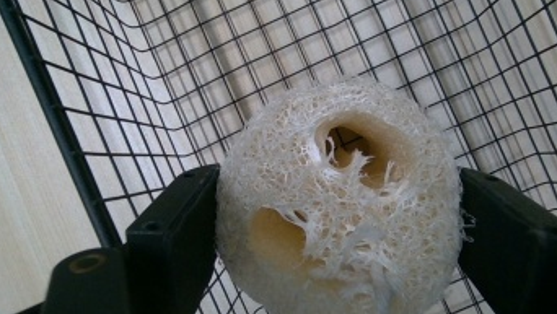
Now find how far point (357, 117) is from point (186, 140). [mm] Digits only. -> 114
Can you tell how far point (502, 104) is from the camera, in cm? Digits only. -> 15.4
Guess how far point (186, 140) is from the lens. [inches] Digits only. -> 6.7
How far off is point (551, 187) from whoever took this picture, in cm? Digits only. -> 15.1
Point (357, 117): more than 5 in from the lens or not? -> No.
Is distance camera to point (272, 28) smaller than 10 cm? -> No.
